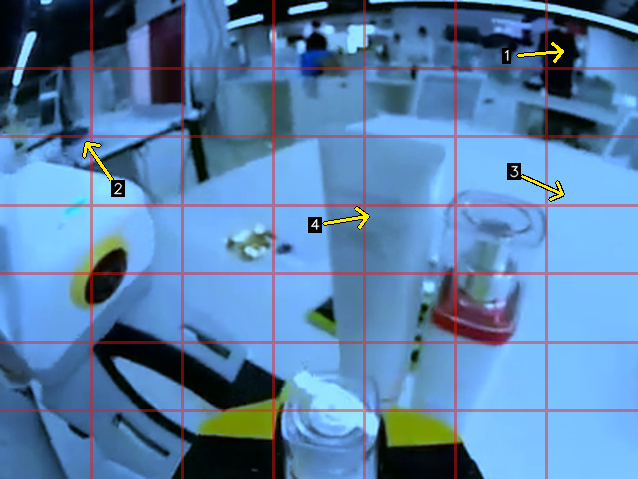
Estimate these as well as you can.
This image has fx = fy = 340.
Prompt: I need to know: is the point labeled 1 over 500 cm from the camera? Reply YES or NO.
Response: NO

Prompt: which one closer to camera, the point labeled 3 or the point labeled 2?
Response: point labeled 3

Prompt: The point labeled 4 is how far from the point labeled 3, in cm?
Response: 57.8

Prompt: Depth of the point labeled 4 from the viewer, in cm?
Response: 14.4

